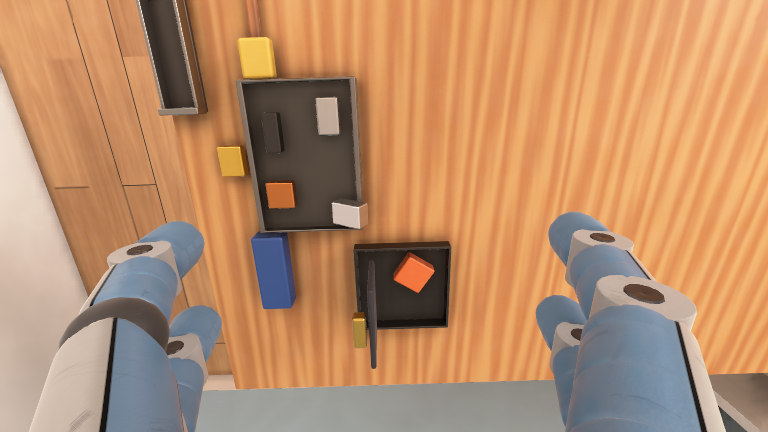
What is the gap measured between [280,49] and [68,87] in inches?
47.47

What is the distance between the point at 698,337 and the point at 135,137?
1.69m

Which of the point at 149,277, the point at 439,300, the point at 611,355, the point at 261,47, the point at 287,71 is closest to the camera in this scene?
the point at 611,355

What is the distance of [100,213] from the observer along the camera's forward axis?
1296 mm

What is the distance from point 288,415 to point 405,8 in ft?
4.92

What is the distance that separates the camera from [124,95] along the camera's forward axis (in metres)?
1.15

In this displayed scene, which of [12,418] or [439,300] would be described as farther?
[12,418]

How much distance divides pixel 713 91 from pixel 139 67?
1.50 m

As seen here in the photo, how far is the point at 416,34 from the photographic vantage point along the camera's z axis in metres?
0.44

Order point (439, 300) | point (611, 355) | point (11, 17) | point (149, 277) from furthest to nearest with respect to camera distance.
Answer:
1. point (11, 17)
2. point (439, 300)
3. point (149, 277)
4. point (611, 355)

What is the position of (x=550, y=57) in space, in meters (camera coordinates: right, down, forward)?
(0.230, -0.219, 0.453)

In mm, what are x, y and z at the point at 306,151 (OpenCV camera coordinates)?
(-114, -95, 480)

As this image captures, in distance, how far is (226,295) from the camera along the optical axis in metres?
0.57

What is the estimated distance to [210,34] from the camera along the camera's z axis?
439mm

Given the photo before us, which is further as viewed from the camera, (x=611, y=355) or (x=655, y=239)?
(x=655, y=239)

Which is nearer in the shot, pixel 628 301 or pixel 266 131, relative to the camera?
pixel 628 301

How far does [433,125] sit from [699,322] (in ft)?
2.03

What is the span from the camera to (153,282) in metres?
0.09

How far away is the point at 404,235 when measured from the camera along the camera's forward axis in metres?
0.54

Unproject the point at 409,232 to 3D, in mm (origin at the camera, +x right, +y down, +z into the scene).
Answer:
(42, 27, 538)

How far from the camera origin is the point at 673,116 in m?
0.48

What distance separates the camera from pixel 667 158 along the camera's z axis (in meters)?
0.50

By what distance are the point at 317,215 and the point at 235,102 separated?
19.9 centimetres
